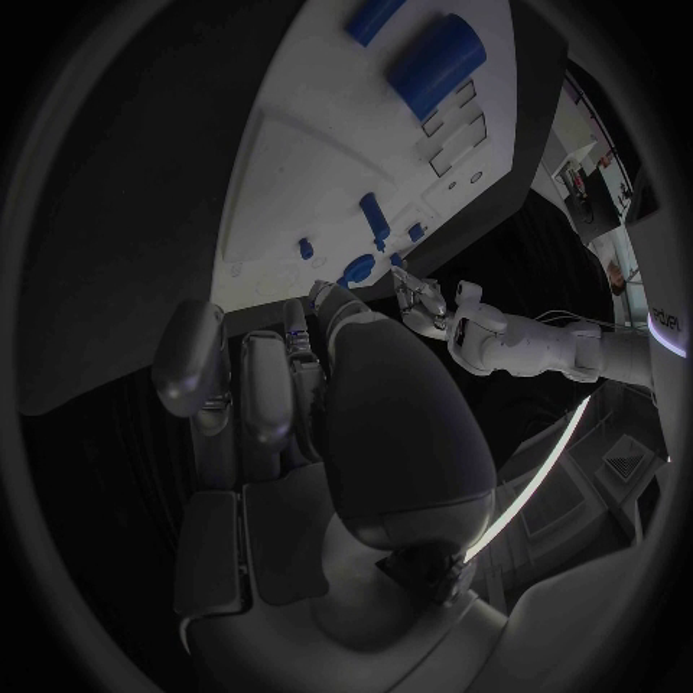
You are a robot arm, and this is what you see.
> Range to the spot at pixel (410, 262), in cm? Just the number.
45.7
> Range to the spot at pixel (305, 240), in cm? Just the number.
17.1
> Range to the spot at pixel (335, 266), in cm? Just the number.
28.3
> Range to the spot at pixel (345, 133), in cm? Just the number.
10.5
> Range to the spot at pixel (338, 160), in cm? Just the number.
11.3
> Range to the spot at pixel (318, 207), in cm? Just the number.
14.4
